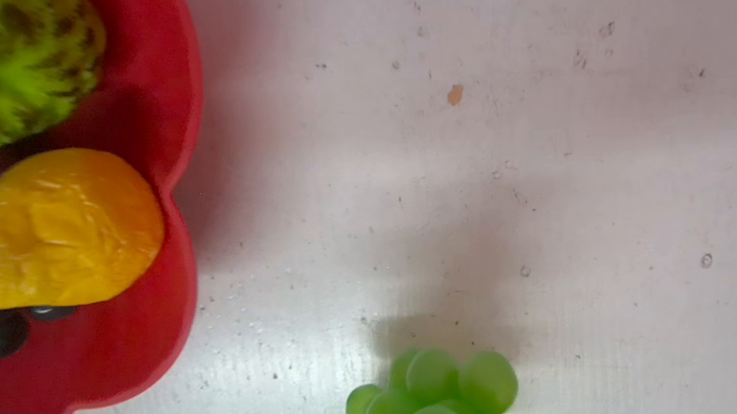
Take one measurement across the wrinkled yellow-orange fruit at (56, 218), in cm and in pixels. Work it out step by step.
Physical size: about 4.9 cm
Opposite edges: (53, 151), (60, 305)
Size in the image = sqrt((60 - 53)^2 + (305 - 151)^2) = 154 px
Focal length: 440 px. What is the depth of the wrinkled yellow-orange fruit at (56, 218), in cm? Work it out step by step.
Distance = focal length * physical size / size in the image = 440 * 4.9 / 154 = 14.0 cm
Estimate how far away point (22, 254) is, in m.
0.134
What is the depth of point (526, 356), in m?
0.199
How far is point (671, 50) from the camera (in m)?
0.172
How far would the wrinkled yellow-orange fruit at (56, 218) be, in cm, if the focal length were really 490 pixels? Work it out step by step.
Distance = focal length * physical size / size in the image = 490 * 4.9 / 154 = 15.6 cm
